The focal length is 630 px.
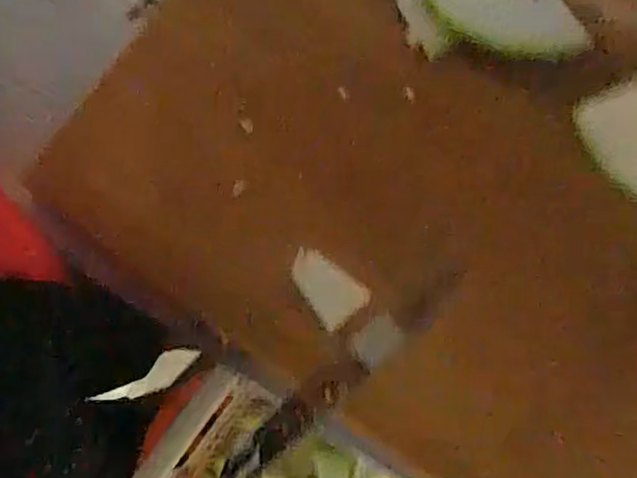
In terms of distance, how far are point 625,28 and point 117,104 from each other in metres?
0.41

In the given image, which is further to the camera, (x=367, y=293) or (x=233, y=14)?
(x=233, y=14)

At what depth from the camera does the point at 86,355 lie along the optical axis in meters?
0.46

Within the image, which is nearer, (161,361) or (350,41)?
(161,361)

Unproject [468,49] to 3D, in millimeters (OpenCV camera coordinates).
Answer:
(119, -151, 500)

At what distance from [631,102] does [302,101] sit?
0.24 m

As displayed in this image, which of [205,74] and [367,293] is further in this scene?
[205,74]

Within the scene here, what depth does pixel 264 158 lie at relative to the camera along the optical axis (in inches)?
19.60

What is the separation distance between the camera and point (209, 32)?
52.1 centimetres

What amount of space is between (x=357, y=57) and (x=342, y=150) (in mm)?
79

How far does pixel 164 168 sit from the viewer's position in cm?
49.6

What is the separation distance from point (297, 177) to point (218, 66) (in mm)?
118

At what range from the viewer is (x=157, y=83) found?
20.13 inches

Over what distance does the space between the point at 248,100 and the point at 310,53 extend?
6.4 centimetres

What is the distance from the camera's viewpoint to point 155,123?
504 millimetres

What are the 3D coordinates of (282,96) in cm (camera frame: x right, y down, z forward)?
(-3.0, -11.7, 50.8)

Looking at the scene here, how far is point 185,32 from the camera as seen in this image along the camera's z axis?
20.48 inches

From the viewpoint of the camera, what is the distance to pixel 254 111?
507mm

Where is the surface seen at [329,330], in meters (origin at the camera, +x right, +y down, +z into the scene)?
(0.008, 0.065, 0.453)

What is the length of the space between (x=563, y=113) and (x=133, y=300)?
351mm

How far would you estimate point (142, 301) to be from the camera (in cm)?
46.5
